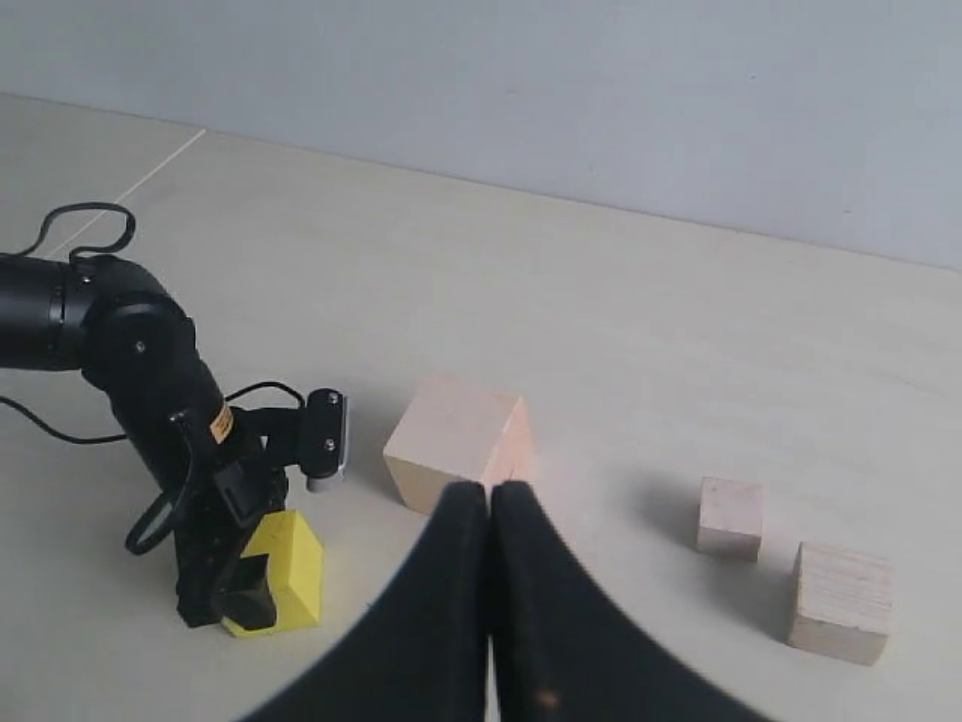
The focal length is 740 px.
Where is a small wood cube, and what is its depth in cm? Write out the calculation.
Position in the image: (844, 587)
Edge pixels: (833, 656), (850, 551)
Span in the image = sqrt((850 - 833)**2 + (656 - 551)**2) = 106 px
Actual span ~ 6.6 cm
Distance from the camera = focal length * actual span / span in the image = 740 * 6.6 / 106 = 46.1 cm
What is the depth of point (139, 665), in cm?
54.8
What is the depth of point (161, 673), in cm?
54.1
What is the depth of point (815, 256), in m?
0.70
